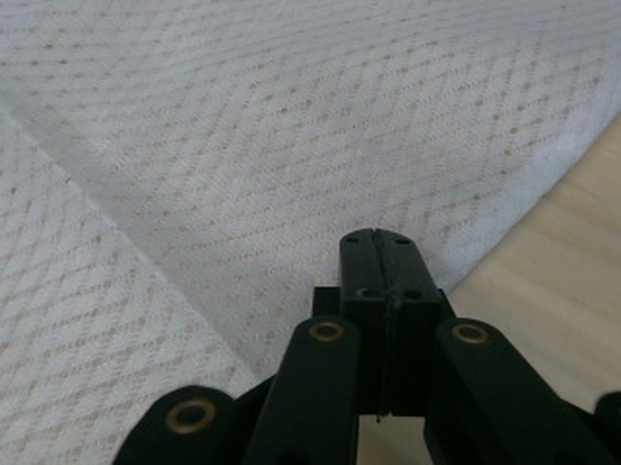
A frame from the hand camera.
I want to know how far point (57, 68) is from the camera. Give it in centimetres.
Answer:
17.3 centimetres
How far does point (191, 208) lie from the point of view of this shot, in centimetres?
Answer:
14.4 centimetres
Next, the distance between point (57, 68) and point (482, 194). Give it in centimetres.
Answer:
17.1 centimetres
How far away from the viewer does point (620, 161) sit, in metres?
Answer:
0.146 metres
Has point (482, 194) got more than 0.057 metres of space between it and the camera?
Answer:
yes
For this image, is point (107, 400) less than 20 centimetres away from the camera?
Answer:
yes
